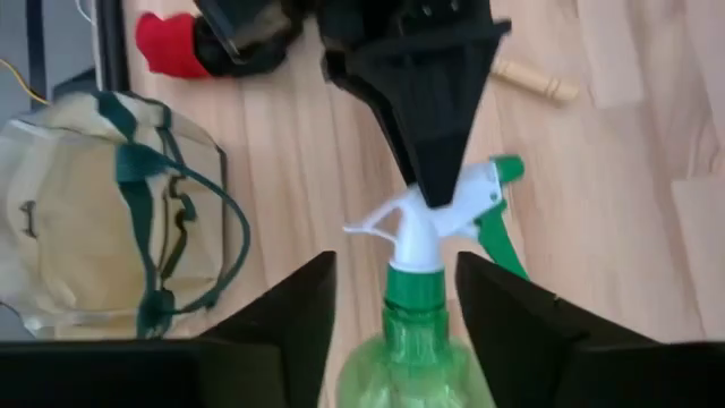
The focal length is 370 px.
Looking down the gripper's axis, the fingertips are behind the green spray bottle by 0.03 m.
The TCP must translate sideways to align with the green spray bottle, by 0.01 m to the right.
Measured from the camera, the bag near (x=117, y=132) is 0.24 m away.
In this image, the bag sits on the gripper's left.
